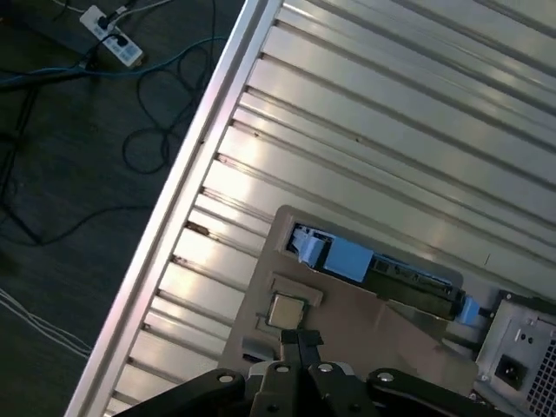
I'm curious how wide the little square chip is. I need it in centimeters. Round it. Just the number.

3

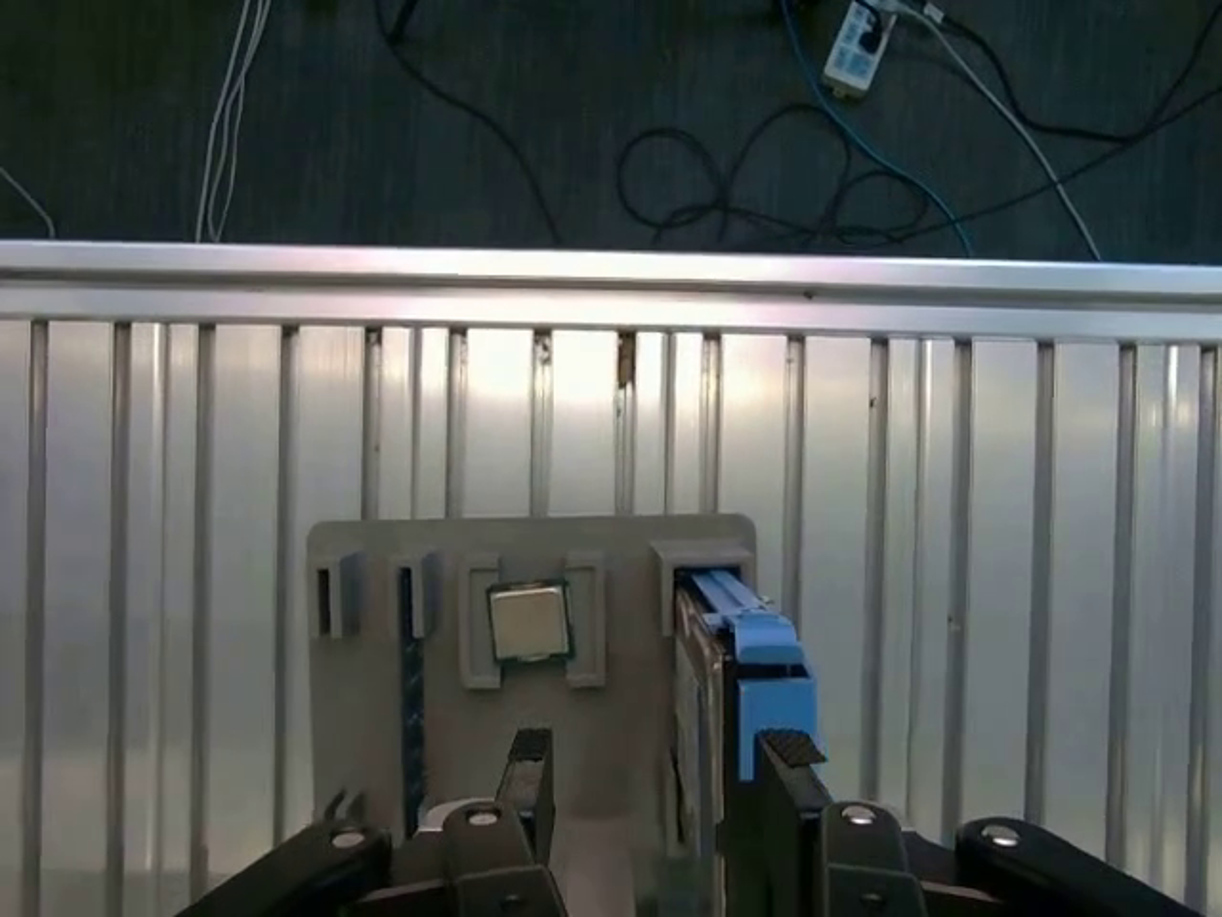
I'm curious how wide the small square chip is. I need it in centimeters. Round it. Just the number.

3

